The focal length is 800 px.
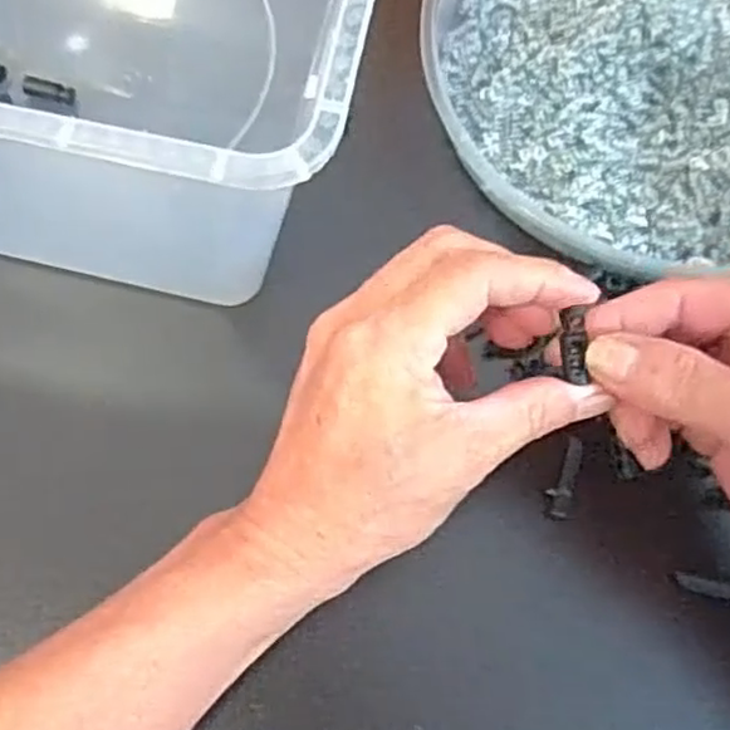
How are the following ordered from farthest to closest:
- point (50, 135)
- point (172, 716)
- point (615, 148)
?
point (615, 148)
point (172, 716)
point (50, 135)

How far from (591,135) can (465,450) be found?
182 mm

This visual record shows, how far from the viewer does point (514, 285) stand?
26.5 centimetres

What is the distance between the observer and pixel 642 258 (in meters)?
0.367

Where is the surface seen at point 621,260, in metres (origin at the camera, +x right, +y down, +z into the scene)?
(0.107, -0.044, 0.367)

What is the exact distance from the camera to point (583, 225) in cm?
36.7

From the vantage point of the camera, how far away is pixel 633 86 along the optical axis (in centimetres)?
38.6

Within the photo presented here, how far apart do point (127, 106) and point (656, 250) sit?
25.7 centimetres

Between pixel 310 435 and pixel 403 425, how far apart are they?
3.1cm

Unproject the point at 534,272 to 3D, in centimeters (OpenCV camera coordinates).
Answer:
(5.2, -2.9, 26.8)

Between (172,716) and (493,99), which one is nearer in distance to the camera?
(172,716)

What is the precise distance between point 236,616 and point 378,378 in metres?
0.091

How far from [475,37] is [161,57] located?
157mm

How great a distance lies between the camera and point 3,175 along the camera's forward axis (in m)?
0.341

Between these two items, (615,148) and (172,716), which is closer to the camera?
(172,716)

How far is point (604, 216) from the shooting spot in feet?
1.209

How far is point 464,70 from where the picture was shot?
408 millimetres

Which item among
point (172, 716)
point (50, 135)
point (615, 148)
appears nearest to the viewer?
point (50, 135)

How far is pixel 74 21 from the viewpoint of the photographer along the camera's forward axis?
40.0 centimetres

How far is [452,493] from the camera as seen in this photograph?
0.891 feet

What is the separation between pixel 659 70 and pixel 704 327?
0.154 metres

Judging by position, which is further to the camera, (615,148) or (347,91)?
(615,148)

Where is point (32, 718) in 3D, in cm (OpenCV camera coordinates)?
(-10.6, 11.3, 23.5)
